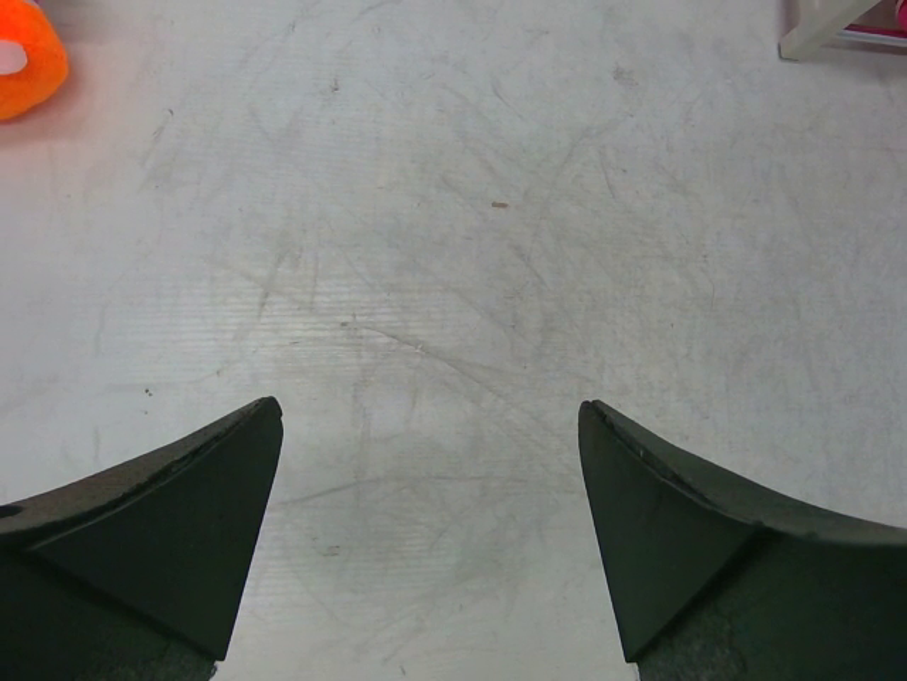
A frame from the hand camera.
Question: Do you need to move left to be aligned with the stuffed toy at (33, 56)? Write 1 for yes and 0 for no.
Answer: 1

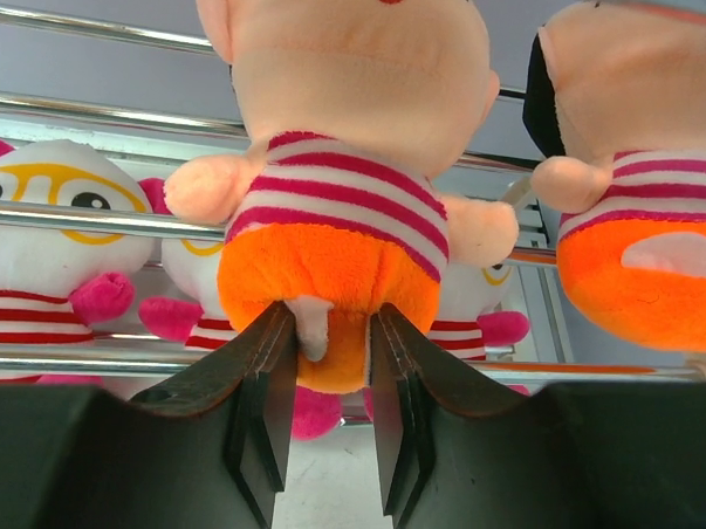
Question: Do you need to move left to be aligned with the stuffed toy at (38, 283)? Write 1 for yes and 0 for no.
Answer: 1

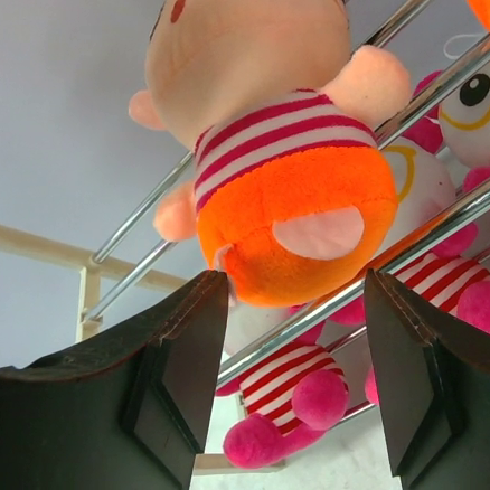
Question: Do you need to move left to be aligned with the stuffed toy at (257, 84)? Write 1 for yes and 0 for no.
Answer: 1

